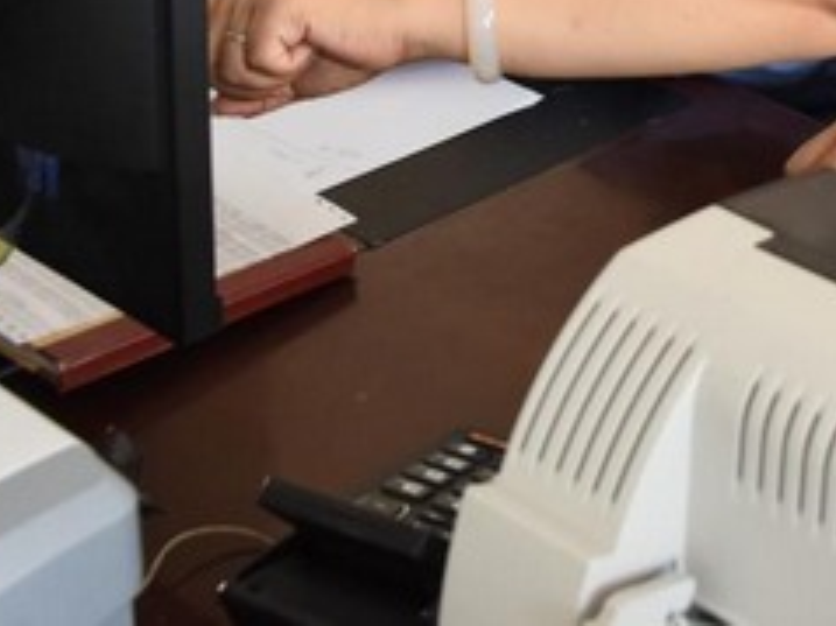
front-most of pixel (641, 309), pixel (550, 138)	Pixel (641, 309)
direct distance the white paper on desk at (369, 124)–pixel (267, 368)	0.3 m
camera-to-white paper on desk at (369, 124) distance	2.3 m
